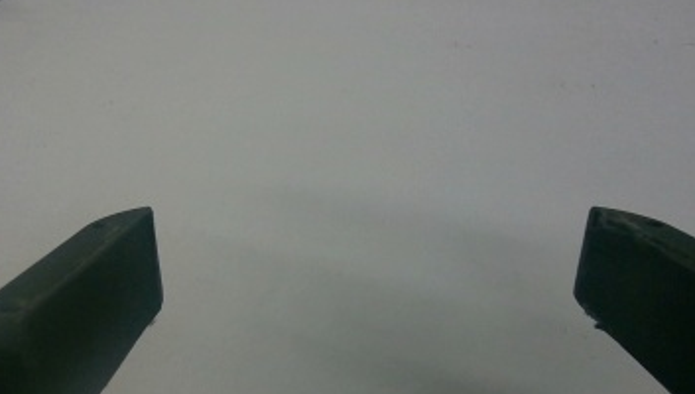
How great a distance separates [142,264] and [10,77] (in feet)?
0.811

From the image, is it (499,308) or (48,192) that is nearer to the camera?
(499,308)

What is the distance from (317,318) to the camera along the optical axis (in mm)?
145

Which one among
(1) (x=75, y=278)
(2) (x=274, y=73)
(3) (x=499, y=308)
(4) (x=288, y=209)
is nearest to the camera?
(1) (x=75, y=278)

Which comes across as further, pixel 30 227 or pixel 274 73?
pixel 274 73

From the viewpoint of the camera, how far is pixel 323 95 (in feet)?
0.671

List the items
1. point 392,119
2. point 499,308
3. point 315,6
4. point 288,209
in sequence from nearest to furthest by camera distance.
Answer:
point 499,308, point 288,209, point 392,119, point 315,6

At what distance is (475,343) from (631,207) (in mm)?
76

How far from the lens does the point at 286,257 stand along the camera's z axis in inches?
6.28

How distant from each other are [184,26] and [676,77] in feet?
0.827

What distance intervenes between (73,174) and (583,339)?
0.713 ft

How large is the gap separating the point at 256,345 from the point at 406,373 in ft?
0.163

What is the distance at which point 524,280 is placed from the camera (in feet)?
0.478

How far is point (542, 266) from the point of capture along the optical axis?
14.8 centimetres

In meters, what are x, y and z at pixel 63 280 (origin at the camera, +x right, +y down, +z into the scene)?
(-0.041, 0.012, 0.060)

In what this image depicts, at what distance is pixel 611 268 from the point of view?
0.272 feet

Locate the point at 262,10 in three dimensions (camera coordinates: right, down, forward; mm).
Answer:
(-50, -110, 250)

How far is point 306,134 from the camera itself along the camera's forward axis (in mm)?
192

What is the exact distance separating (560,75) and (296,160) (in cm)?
12.4

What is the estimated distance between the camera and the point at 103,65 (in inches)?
9.46

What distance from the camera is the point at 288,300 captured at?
0.150m

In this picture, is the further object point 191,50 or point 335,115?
point 191,50

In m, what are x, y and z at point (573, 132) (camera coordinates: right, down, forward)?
(0.091, -0.026, 0.177)
